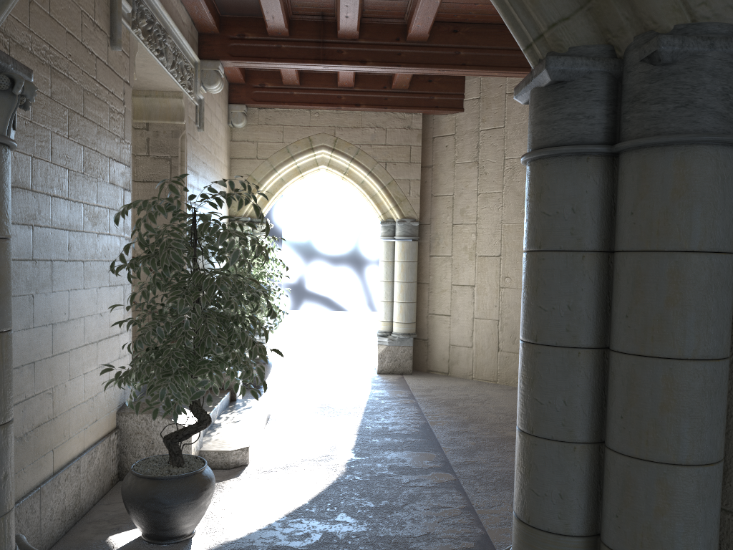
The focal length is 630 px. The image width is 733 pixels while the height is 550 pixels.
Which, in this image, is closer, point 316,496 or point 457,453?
point 316,496

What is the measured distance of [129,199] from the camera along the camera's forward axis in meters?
3.68

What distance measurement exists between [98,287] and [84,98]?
36.2 inches

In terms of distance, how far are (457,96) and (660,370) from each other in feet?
19.9

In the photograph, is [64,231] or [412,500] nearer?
[64,231]

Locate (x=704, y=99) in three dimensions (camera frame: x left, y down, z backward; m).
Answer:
(-0.71, -0.43, -1.33)

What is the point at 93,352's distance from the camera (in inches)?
125

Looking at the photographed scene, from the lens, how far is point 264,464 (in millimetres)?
3903

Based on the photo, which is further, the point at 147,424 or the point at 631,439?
the point at 147,424

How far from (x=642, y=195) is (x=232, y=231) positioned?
6.57ft

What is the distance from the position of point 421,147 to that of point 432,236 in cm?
100

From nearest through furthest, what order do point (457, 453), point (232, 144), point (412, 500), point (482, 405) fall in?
point (412, 500) < point (457, 453) < point (482, 405) < point (232, 144)

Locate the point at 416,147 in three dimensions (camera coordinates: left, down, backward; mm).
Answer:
(-557, -1753, -7098)

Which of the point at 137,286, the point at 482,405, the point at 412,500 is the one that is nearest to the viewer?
the point at 412,500

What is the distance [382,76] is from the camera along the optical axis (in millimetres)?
6893

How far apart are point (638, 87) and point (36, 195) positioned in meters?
2.25

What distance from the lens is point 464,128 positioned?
22.8 feet

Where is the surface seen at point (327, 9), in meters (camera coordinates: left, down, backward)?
(0.32, -2.43, -5.23)

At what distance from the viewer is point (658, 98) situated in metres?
1.37

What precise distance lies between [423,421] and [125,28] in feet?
11.2

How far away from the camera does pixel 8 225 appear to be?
5.21ft

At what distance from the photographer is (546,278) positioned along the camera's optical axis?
1.55 m

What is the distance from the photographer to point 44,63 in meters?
2.59
